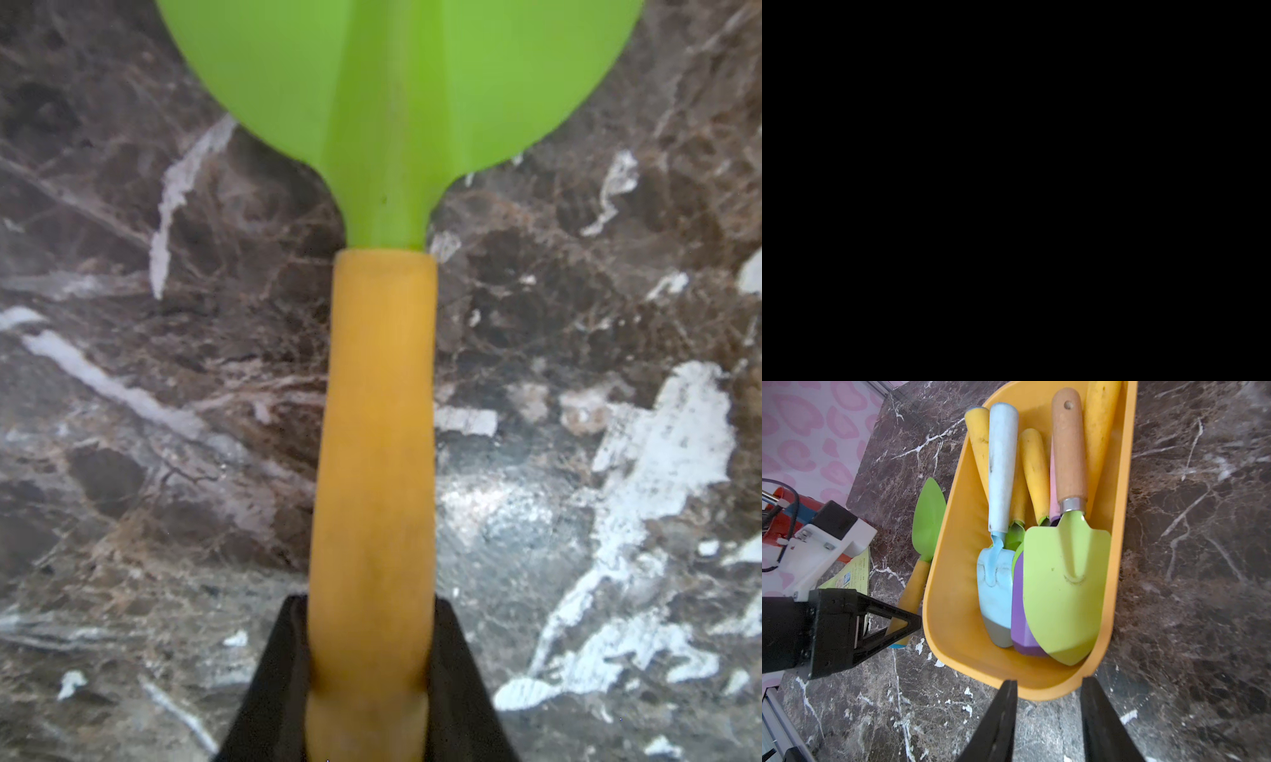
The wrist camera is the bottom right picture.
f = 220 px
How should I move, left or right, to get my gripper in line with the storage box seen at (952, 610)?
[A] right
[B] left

[B] left

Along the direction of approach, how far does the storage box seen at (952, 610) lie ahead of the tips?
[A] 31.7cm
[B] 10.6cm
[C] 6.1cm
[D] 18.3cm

[B] 10.6cm

